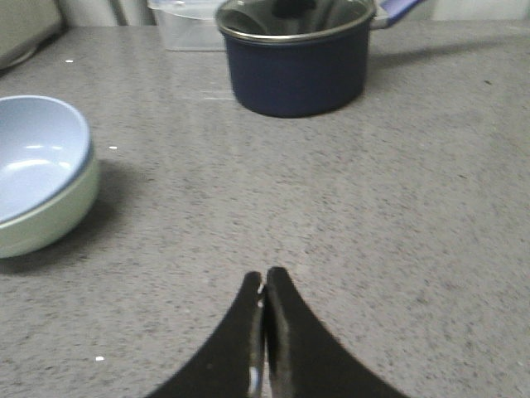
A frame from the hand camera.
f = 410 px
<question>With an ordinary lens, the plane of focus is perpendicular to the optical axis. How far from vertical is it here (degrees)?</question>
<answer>43</answer>
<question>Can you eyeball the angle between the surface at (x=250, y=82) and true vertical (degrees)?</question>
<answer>3</answer>
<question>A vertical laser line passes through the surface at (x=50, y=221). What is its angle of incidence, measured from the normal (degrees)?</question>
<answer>76</answer>
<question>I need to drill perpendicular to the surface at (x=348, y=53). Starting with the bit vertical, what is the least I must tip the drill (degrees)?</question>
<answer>88</answer>
